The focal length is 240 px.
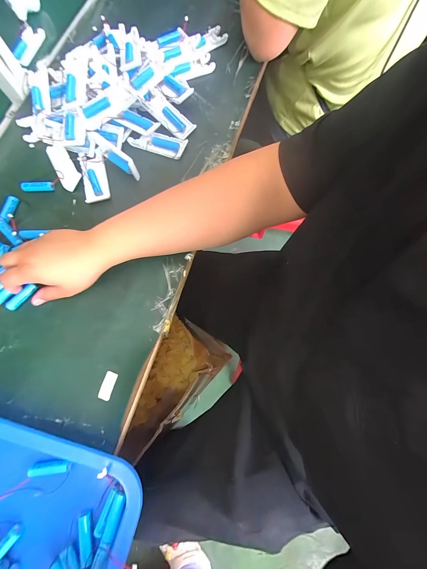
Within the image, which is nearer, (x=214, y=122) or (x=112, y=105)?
(x=112, y=105)

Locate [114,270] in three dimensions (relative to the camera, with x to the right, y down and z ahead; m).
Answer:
(-0.147, -0.020, 0.358)

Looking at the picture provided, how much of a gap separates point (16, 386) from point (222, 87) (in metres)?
0.628

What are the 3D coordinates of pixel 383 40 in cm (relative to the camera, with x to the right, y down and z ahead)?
(31.6, -45.5, 44.8)

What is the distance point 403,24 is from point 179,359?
2.977 feet

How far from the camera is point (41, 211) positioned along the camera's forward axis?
0.408 metres

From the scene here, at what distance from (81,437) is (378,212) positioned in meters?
0.442

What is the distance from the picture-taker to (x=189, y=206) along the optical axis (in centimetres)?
32.5

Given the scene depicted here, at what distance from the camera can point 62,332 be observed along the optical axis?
358mm

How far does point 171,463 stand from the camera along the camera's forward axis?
454 millimetres

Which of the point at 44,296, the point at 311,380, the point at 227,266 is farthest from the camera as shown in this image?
the point at 227,266

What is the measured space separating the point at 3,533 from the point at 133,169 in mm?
517

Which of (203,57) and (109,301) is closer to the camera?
(109,301)

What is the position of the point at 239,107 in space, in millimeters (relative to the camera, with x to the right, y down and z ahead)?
(51, -341, 461)

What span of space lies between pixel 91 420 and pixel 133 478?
95 millimetres

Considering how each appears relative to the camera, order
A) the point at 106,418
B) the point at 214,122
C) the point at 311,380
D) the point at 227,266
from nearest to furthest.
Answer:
the point at 311,380, the point at 106,418, the point at 214,122, the point at 227,266

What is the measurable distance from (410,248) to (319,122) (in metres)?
0.209

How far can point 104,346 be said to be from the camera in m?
0.353

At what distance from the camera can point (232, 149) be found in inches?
17.34

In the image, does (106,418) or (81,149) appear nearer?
(106,418)

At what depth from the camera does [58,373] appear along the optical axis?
1.131 ft

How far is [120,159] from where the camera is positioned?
40.1cm

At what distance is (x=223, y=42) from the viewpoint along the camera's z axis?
50.0 centimetres
